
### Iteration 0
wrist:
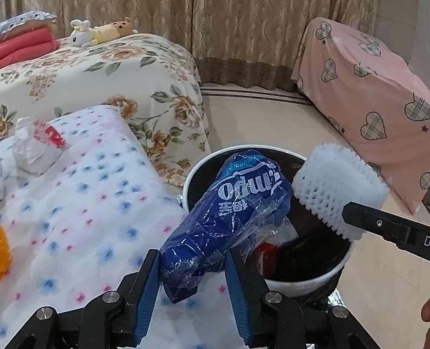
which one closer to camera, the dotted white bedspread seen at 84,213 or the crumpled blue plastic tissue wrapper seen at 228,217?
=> the crumpled blue plastic tissue wrapper
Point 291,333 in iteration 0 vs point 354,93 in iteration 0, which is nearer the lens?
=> point 291,333 in iteration 0

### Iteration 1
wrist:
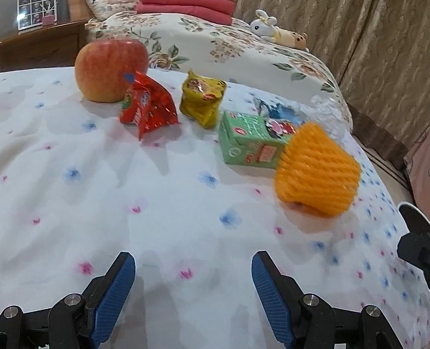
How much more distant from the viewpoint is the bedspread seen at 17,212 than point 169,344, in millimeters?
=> 23 mm
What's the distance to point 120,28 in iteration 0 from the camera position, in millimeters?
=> 1031 mm
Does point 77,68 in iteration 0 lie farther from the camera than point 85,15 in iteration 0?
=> no
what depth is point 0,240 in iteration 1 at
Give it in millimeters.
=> 96 mm
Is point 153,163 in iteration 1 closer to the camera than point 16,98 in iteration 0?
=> yes
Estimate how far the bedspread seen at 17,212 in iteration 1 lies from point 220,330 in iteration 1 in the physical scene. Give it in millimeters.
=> 156 mm
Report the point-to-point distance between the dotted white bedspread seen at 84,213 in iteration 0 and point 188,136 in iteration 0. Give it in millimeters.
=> 705 mm
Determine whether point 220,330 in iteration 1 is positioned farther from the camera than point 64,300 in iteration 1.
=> yes
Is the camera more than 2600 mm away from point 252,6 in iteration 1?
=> no
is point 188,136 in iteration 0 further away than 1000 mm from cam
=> no
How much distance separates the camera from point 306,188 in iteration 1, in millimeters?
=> 169 mm
